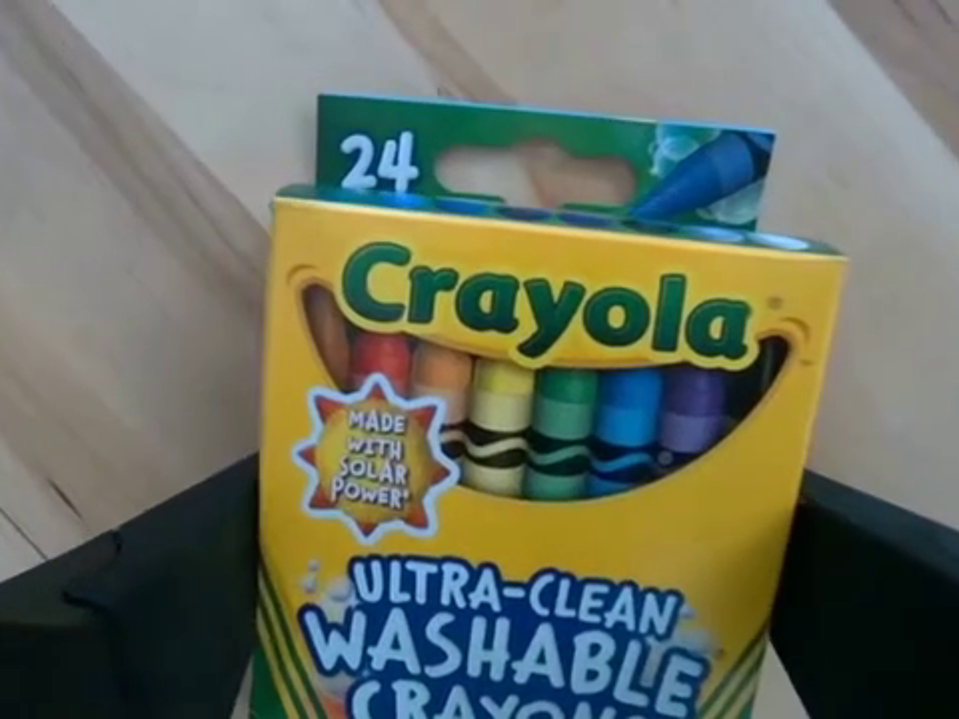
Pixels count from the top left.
how should the end effector move to reach the yellow-green crayon box @ (544, 368), relative to itself
(Unit: cm) Positive means right and down and forward.
=> 0.1, -2.7, -2.2
